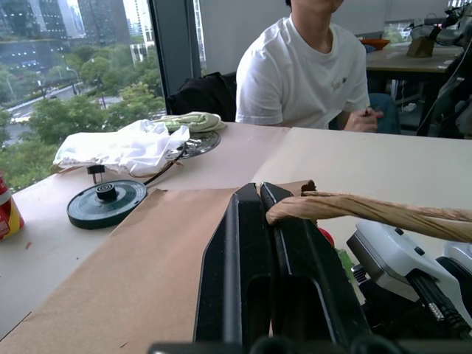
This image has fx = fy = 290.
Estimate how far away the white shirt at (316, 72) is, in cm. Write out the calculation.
True span ≈ 39.3 cm
Opposite edges: (238, 67), (366, 76)
Span in the image = √((366 − 238)² + (76 − 67)²) = 128 px
Distance from the camera = focal length × true span / span in the image = 290 × 39.3 / 128 = 89.0 cm
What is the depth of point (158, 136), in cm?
53.6
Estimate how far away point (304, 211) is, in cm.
6.8
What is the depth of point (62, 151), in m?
0.542
